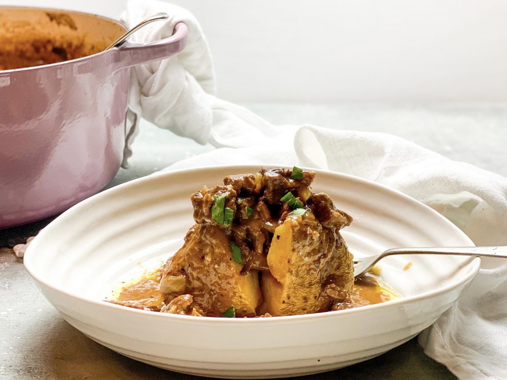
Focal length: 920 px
The maximum extent of the chopped parsley garnish at (222, 211) is roughly 16 mm.
The width across the baked jacket potato at (260, 250) works out to 105 mm.
The distance of the chunk of beef at (284, 185) from the chopped parsley garnish at (222, 211) is about 38 mm.
The distance from the camera to the chopped parsley garnish at (222, 211) is 475 mm.
